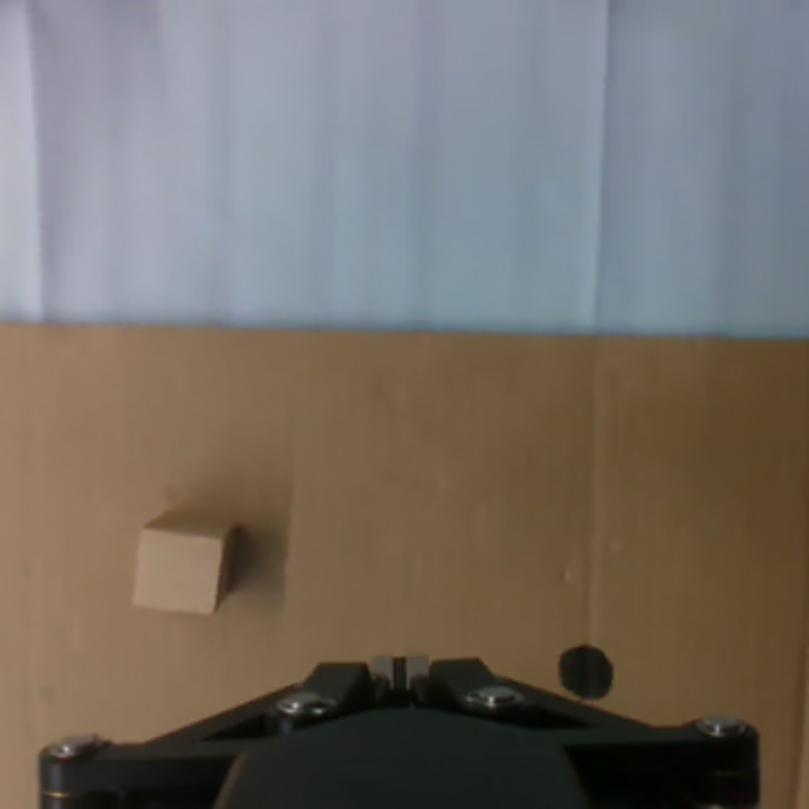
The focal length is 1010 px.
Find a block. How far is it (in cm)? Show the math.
Pixel: (183, 549)
Endpoints: (138, 557), (227, 571)
Size in pixels = sqrt((227 - 138)^2 + (571 - 557)^2) = 90 px
True size ≈ 3.3 cm
Distance from the camera = focal length * true size / size in pixels = 1010 * 3.3 / 90 = 37.0 cm
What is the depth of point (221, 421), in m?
0.395
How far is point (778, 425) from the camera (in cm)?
39.6
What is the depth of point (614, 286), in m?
0.398
